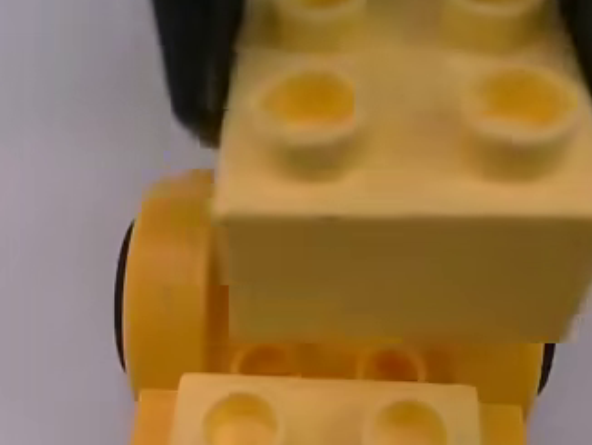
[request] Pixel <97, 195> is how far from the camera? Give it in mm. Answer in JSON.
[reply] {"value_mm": 155}
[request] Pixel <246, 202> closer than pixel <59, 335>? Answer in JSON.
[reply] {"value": true}
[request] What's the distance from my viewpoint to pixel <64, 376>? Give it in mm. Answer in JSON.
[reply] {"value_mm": 127}
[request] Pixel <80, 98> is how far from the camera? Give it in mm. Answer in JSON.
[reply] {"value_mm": 175}
